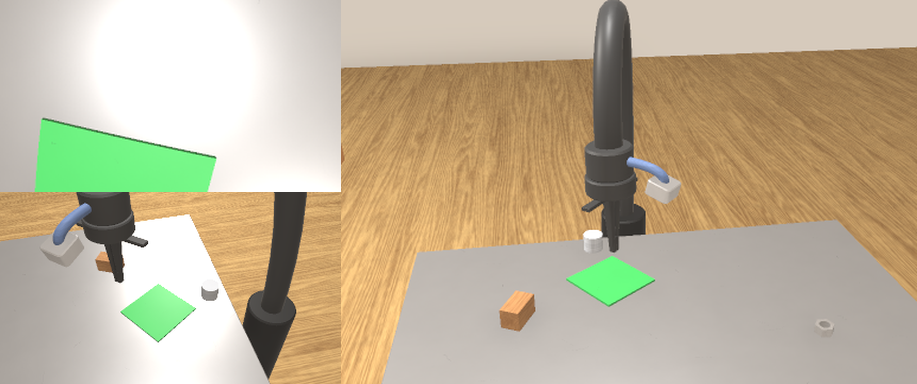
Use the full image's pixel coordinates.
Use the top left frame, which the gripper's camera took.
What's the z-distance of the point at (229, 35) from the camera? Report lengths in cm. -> Looks like 20.7cm.
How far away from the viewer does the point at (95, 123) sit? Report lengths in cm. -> The depth is 22.1cm.
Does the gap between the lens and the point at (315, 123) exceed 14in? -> no
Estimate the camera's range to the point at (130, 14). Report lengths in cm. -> Maybe 20.7cm.
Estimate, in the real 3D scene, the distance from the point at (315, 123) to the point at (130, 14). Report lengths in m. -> That's roughly 0.125m.
